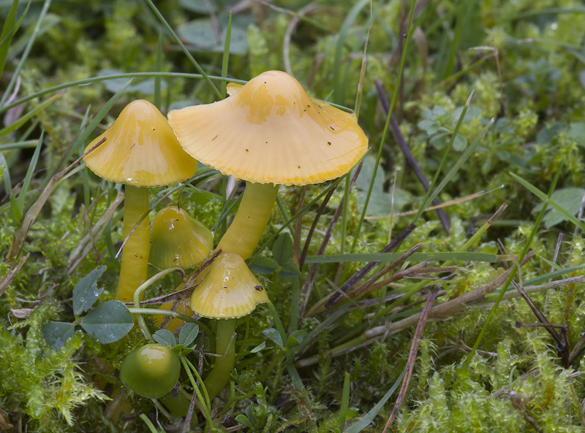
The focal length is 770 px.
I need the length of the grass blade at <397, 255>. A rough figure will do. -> 36 millimeters
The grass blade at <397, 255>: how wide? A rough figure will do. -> 2 millimeters
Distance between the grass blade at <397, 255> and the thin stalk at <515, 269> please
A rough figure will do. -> 22 millimeters
